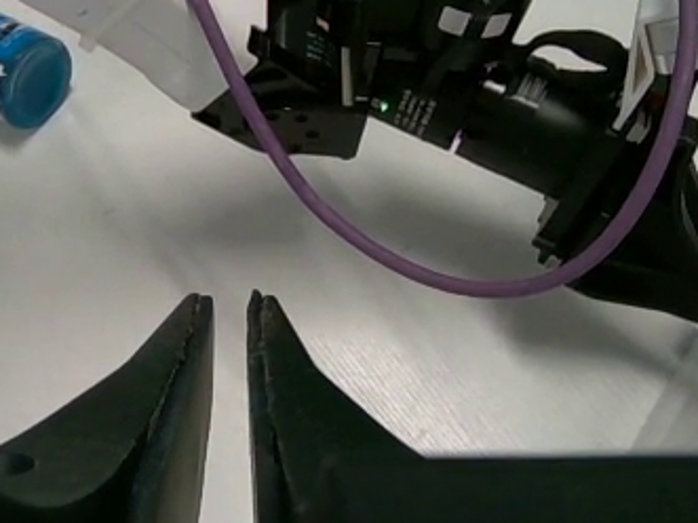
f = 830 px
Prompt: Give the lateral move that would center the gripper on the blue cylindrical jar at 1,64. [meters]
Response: 0.163 m left, roughly.

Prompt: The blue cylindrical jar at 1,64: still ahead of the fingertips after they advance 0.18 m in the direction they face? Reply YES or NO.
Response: YES.

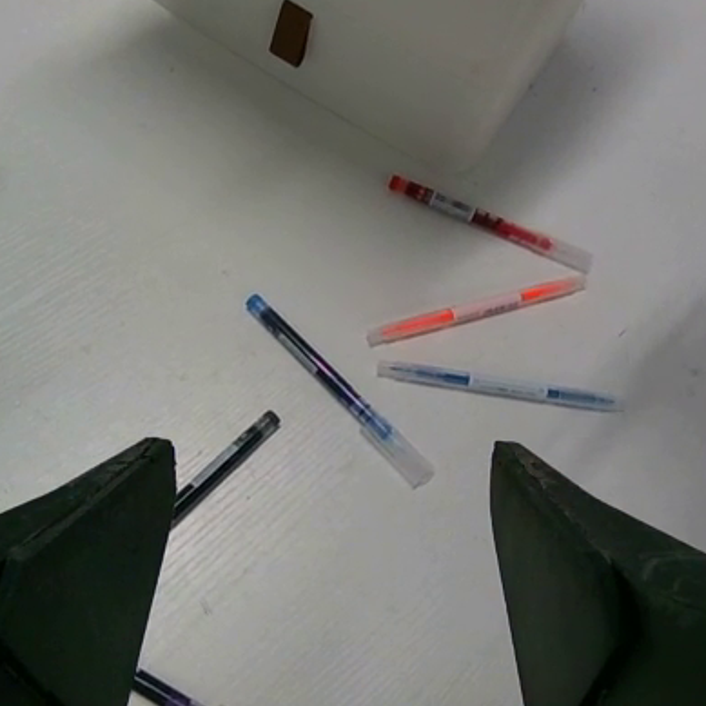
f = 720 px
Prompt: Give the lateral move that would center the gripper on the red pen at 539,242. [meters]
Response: 0.124 m right, roughly.

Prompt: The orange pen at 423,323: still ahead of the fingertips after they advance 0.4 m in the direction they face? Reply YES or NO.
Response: NO.

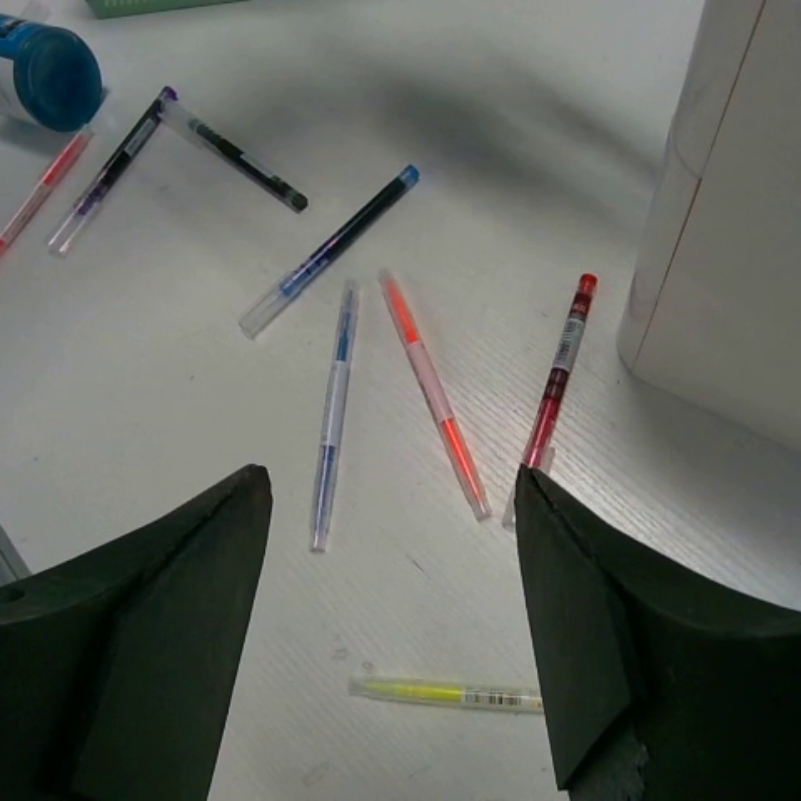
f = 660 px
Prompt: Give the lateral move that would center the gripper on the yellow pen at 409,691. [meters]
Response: 0.002 m right, roughly.

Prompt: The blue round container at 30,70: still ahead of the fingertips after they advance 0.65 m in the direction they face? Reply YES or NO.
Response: NO.

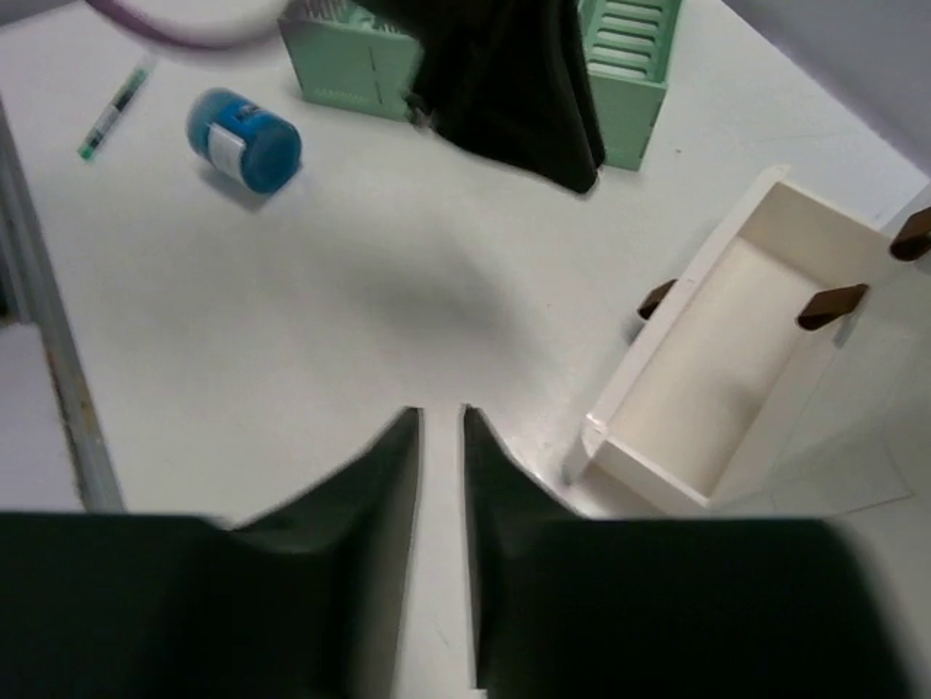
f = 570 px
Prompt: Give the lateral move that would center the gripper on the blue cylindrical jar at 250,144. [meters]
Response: 0.169 m left, roughly.

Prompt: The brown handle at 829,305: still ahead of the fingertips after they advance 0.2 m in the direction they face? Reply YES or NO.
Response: NO.

